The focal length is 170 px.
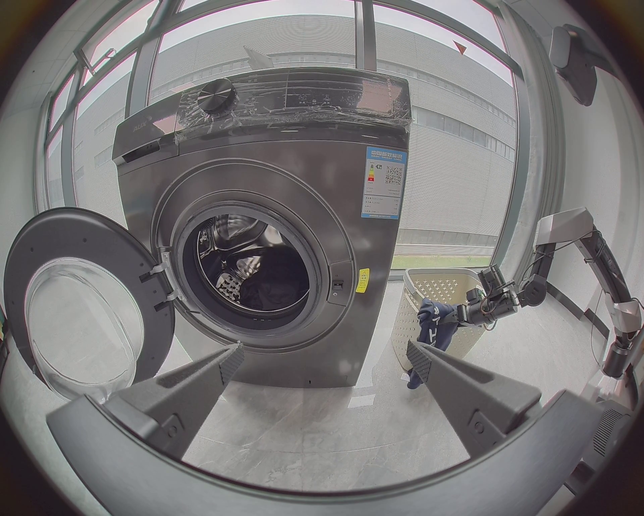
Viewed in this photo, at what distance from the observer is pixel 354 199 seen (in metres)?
0.26

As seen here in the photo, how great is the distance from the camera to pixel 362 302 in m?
0.35

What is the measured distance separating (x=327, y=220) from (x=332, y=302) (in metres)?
0.17

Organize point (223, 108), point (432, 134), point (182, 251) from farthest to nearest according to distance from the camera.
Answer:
1. point (432, 134)
2. point (182, 251)
3. point (223, 108)

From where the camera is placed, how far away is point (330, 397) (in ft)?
1.66

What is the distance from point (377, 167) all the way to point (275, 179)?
6.17 inches

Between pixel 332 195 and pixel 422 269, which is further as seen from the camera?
pixel 422 269

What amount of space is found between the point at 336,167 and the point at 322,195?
0.05 m

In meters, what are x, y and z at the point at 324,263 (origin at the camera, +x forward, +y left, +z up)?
(0.319, -0.003, -0.011)

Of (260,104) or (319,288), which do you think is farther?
(319,288)

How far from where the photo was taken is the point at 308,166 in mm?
239

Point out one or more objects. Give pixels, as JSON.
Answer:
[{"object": "open drum", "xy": [251, 266]}]

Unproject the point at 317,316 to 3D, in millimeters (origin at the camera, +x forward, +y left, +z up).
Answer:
(375, 11, -133)

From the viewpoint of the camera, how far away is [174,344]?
611 mm

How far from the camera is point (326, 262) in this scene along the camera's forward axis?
320mm

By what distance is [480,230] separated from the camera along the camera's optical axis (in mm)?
1128

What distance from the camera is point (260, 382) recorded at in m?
0.51

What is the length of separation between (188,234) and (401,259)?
1252 millimetres
